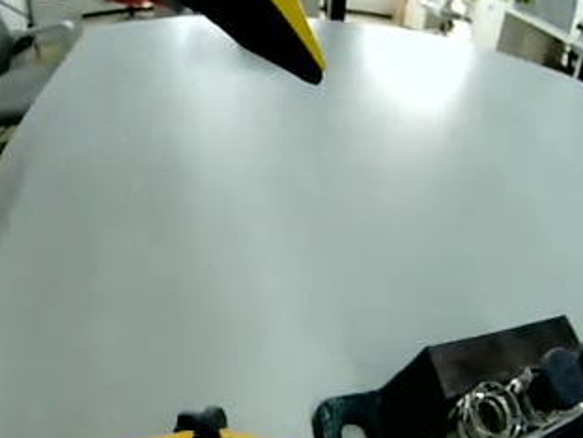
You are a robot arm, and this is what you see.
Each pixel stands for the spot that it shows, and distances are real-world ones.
pixel x=363, y=307 ↔ pixel x=284, y=75 distance ... 28.1 cm
range delta pixel x=217, y=137 minus pixel x=374, y=231 ... 5.4 cm
depth at pixel x=163, y=158 ... 25.0 cm
measured distance pixel x=163, y=158 to pixel x=217, y=137 ... 4.5 cm
pixel x=365, y=244 camera depth ... 21.4 cm
